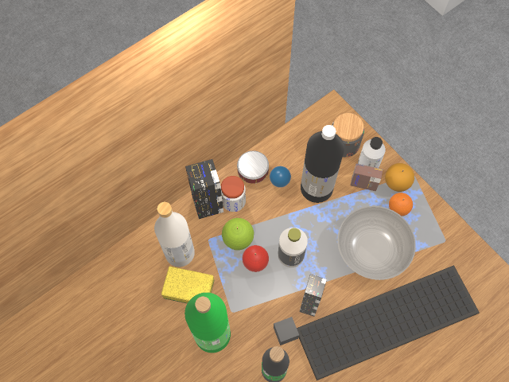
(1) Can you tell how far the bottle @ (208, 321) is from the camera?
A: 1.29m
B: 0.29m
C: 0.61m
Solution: A
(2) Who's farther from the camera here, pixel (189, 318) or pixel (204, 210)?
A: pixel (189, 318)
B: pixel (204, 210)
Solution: B
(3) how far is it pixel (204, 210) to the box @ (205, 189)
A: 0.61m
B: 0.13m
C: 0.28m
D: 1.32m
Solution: B
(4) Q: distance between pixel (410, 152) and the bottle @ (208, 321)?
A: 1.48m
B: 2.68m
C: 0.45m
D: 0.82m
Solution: A
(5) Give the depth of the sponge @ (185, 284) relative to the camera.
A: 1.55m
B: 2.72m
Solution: A
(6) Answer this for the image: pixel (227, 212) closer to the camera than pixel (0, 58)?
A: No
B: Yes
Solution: B
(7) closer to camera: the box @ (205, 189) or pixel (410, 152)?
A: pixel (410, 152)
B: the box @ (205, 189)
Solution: B
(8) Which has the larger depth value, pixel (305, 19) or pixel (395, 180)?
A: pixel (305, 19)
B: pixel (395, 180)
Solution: A
